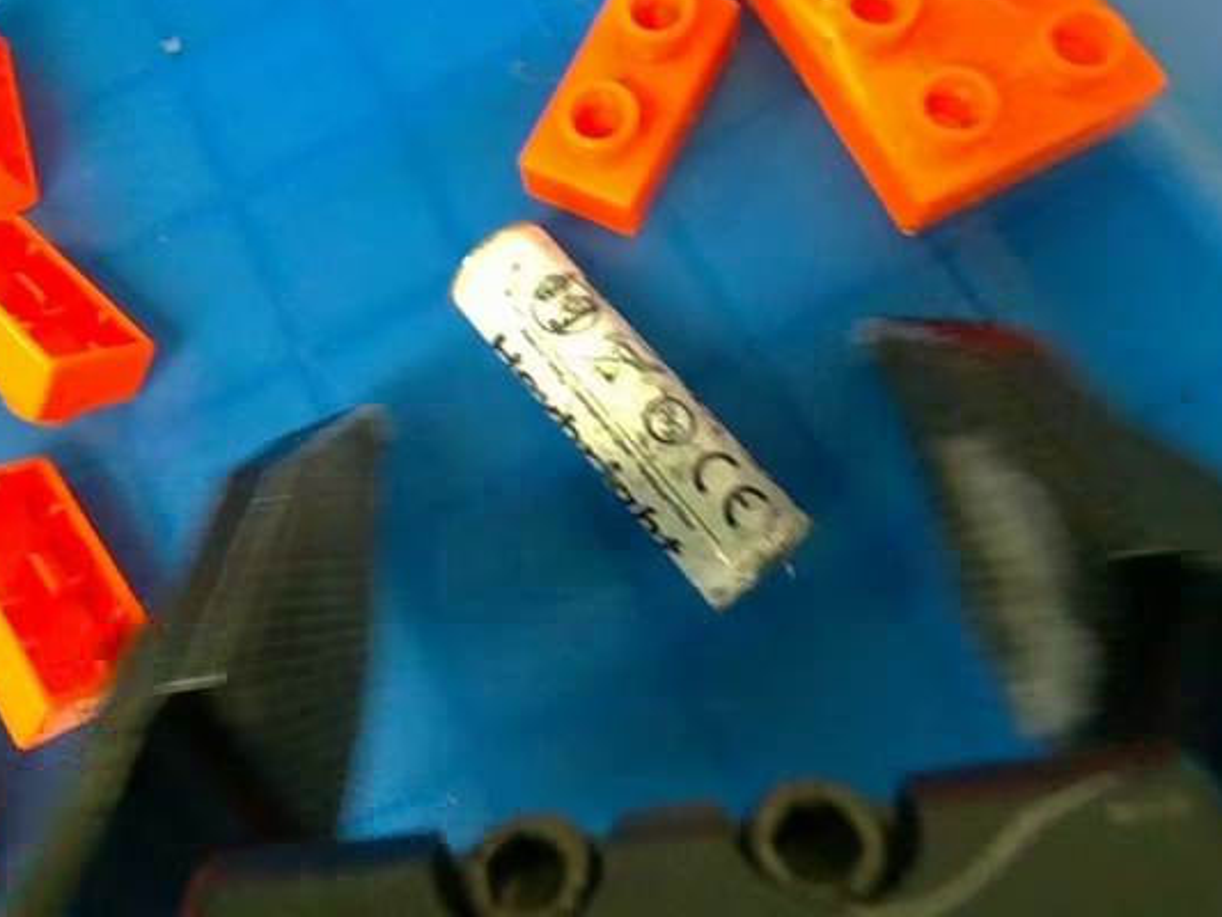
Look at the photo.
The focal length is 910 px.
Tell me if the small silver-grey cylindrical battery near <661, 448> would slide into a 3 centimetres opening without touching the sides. yes
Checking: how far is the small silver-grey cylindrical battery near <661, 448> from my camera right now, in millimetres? approximately 95 millimetres
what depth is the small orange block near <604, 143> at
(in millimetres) approximately 104 millimetres
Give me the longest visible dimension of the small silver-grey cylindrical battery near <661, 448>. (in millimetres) approximately 46 millimetres
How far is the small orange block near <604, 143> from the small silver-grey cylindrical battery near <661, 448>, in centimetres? approximately 4 centimetres
